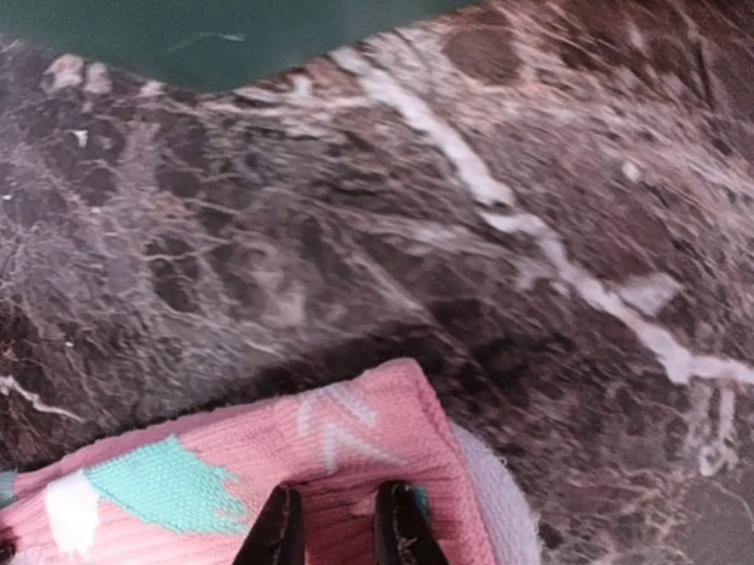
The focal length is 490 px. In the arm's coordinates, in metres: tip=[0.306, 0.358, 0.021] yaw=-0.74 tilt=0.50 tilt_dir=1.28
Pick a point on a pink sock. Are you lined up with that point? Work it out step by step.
Pink sock: at (126, 531)
Where the gripper would land: (337, 530)
Offset right in the picture ≈ -0.051 m
Offset up in the picture ≈ -0.008 m
Picture right, in the arm's axes = (cos(yaw), sin(yaw)) = (cos(-0.74), sin(-0.74)) = (0.738, -0.674)
Picture up, in the arm's axes = (-sin(yaw), cos(yaw)) = (0.674, 0.738)
Move = offset right · picture right + offset up · picture up = -0.051 · (0.738, -0.674) + (-0.008) · (0.674, 0.738) = (-0.043, 0.028) m
New position = tip + move = (0.306, 0.358) + (-0.043, 0.028) = (0.263, 0.386) m
Length of the move = √((-0.043)² + 0.028²) = 0.051 m
Lined up (within 0.02 m)? 0.051 ≥ 0.02, so no
